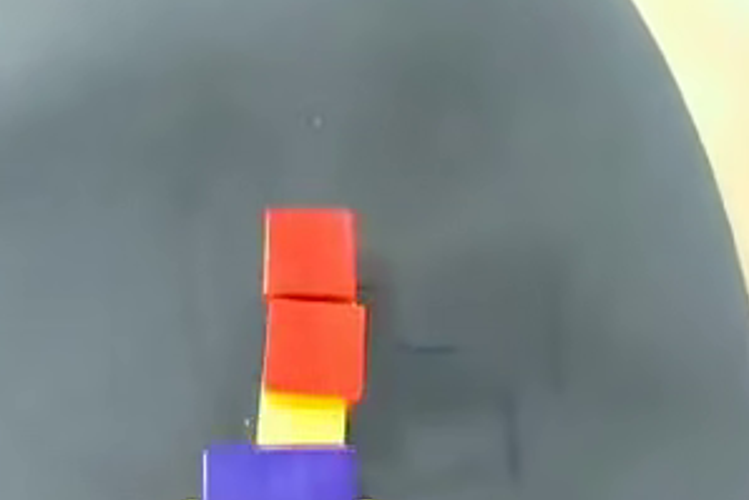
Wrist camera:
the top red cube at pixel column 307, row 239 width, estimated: 2.9 centimeters
